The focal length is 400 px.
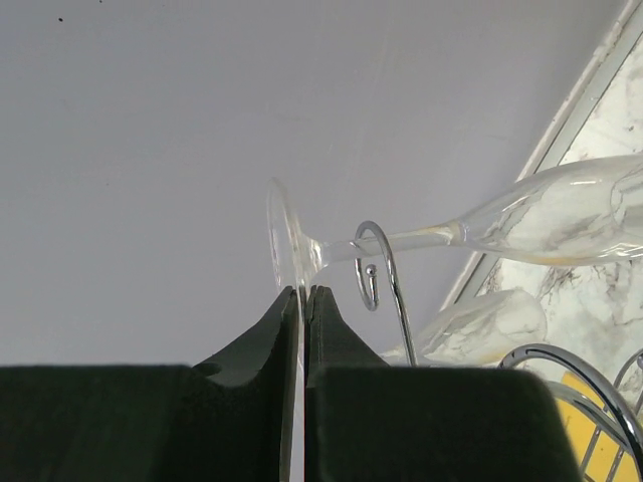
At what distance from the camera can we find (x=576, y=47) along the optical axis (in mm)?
418

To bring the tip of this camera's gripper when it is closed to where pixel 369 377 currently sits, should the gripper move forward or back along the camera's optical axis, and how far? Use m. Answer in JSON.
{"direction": "back", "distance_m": 0.116}

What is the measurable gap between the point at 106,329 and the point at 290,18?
396 mm

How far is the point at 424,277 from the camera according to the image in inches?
23.41

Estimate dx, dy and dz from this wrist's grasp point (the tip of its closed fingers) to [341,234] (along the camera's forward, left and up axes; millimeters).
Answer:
(339, -27, 33)

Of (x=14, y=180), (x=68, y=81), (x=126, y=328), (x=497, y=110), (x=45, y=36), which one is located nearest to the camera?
(x=45, y=36)

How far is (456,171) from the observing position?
0.479 meters

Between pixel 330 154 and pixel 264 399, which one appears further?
pixel 330 154

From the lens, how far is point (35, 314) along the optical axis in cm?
42.2

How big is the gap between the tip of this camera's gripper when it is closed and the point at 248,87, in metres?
0.260

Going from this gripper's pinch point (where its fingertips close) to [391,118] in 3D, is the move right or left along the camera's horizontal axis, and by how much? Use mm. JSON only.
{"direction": "right", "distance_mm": 76}

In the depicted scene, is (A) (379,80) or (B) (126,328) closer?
(A) (379,80)

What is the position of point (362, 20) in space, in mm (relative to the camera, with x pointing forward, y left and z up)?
(339, -32, 196)

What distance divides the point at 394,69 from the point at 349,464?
398mm

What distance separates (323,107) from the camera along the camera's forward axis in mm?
379

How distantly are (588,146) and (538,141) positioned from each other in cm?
6.7

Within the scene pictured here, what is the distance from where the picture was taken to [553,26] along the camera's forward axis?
0.394 metres

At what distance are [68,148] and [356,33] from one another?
267 mm

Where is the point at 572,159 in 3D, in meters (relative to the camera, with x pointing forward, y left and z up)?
(0.440, -0.279, 0.099)

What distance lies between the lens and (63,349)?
46.4 cm

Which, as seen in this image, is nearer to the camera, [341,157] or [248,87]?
[248,87]

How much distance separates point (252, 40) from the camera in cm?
32.3

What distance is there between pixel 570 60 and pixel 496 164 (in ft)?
0.428

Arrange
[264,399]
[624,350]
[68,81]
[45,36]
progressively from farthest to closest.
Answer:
[624,350] > [68,81] > [45,36] > [264,399]

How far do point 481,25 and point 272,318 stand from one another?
0.387 metres

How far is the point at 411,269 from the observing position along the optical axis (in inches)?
22.60

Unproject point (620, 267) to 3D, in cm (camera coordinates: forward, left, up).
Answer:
(39.3, -29.8, -2.1)
